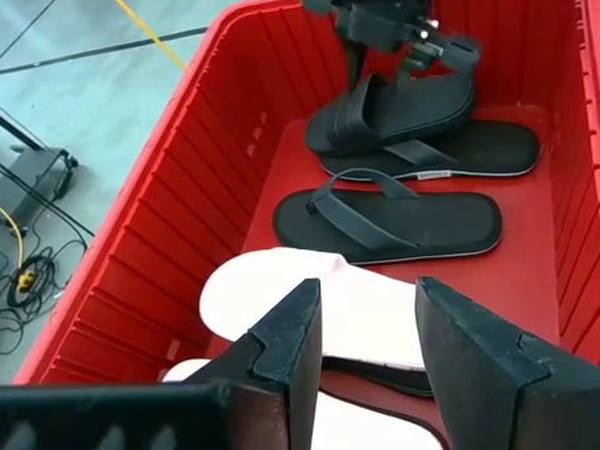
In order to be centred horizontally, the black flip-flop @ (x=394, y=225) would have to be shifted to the left.
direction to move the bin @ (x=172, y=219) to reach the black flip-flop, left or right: right
